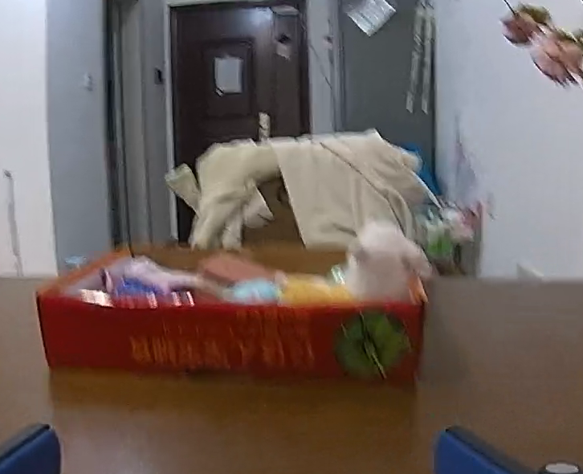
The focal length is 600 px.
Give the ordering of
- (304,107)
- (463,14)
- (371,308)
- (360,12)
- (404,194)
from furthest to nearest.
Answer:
(304,107) > (360,12) > (463,14) > (404,194) > (371,308)

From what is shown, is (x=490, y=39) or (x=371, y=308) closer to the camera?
(x=371, y=308)

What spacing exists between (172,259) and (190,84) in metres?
4.518

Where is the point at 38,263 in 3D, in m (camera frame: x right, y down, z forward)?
(-1.329, 0.126, 2.946)

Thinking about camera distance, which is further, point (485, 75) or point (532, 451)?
point (485, 75)

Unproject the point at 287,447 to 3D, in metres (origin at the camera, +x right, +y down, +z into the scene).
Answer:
(-0.002, 0.133, 0.364)

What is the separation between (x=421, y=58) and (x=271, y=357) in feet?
9.567

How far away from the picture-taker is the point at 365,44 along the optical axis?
10.181ft

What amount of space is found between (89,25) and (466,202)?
7.976ft

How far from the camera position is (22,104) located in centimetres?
280.8

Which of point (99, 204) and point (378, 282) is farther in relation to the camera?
point (99, 204)

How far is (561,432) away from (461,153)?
88.63 inches

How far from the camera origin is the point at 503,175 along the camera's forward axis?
1.838 meters

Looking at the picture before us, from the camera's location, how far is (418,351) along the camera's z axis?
45.2 centimetres

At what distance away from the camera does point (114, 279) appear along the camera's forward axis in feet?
1.903

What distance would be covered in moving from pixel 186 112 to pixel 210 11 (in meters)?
0.902

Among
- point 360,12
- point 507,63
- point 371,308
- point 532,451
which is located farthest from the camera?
point 360,12

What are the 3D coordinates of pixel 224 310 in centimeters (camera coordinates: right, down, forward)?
(-5.2, 5.7, 46.0)

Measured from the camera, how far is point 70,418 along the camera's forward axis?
0.397 m

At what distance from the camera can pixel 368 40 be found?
3.098m

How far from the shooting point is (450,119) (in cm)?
272.1

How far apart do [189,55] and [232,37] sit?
1.314 feet

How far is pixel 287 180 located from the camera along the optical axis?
1.341 metres
